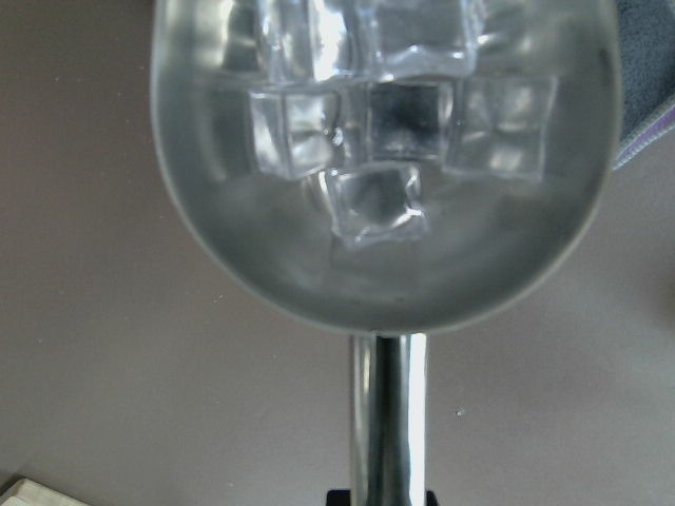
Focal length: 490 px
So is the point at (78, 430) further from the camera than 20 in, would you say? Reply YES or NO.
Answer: NO
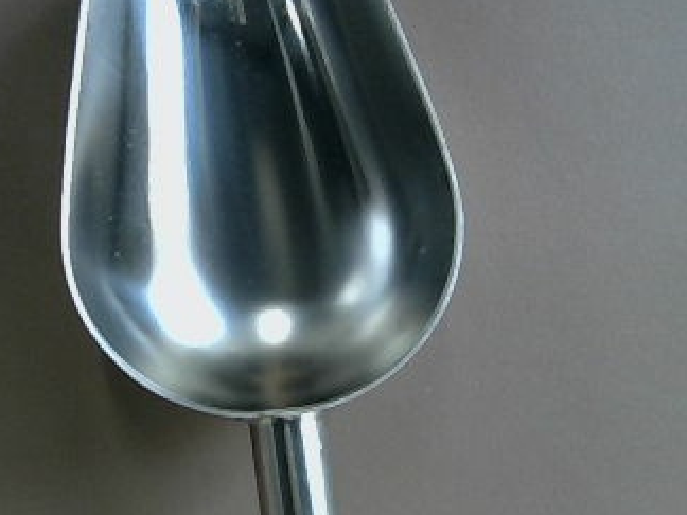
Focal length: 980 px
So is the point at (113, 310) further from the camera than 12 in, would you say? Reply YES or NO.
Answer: NO
